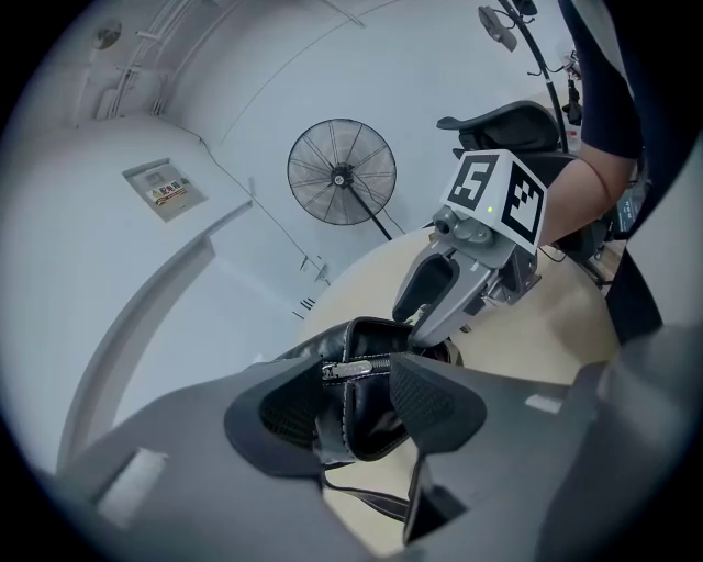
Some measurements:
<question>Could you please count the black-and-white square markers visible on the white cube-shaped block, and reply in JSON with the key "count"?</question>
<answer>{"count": 2}</answer>
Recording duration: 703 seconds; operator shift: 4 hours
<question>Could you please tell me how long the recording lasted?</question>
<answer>The recording lasted 703 seconds.</answer>
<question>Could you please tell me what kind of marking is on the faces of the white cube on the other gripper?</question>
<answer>The faces carry black-and-white square patterns that look like fiducial markers.</answer>
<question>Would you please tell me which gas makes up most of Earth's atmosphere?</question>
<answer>Nitrogen</answer>
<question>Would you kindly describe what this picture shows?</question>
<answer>A fisheye view from a gripper shows its jaws at a black zippered leather item on a pale round table, with a second gripper reaching in, a person's arm beside it, and a fan by a white wall.</answer>
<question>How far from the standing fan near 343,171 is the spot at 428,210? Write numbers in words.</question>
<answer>Eighty-nine centimetres.</answer>
